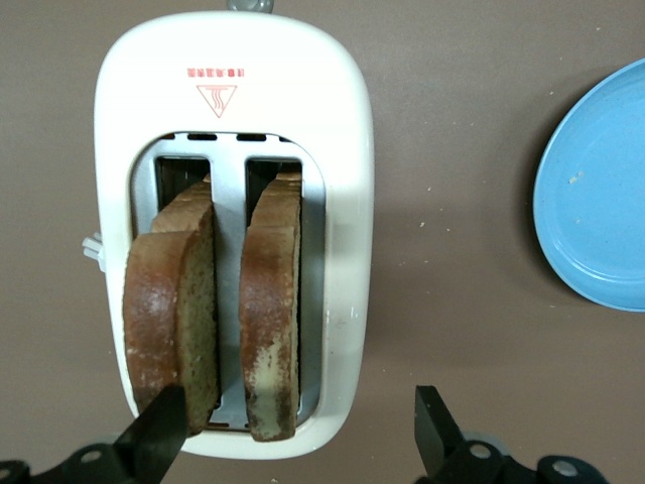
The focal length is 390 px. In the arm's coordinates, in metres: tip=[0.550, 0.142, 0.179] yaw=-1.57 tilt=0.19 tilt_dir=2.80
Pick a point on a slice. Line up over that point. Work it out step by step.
Slice: pixel (272, 242)
Where the gripper would land: (301, 394)
Gap right in the picture ≈ -0.006 m
Gap up in the picture ≈ 0.068 m
Picture right, in the arm's axes = (cos(yaw), sin(yaw)) = (cos(-1.57), sin(-1.57)) = (0.001, -1.000)
Picture up, in the arm's axes = (-sin(yaw), cos(yaw)) = (1.000, 0.001)
Move = gap right * picture right + gap up * picture up = -0.006 * (0.001, -1.000) + 0.068 * (1.000, 0.001) = (0.068, 0.006) m
New position = tip + move = (0.550, 0.142) + (0.068, 0.006) = (0.618, 0.148) m
Distance to move = sqrt(0.068^2 + 0.006^2) = 0.068 m
Lined up to begin with (within 0.02 m)? 0.068 >= 0.02, so no
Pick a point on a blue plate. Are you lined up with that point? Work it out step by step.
Blue plate: pixel (590, 184)
Where the gripper would land: (301, 394)
Gap right in the picture ≈ 0.213 m
Gap up in the picture ≈ 0.065 m
Picture right, in the arm's axes = (cos(yaw), sin(yaw)) = (cos(-1.57), sin(-1.57)) = (0.001, -1.000)
Picture up, in the arm's axes = (-sin(yaw), cos(yaw)) = (1.000, 0.001)
Move = gap right * picture right + gap up * picture up = 0.213 * (0.001, -1.000) + 0.065 * (1.000, 0.001) = (0.065, -0.213) m
New position = tip + move = (0.550, 0.142) + (0.065, -0.213) = (0.615, -0.071) m
Distance to move = sqrt(0.065^2 + (-0.213)^2) = 0.223 m
Lined up (within 0.02 m)? 0.223 >= 0.02, so no
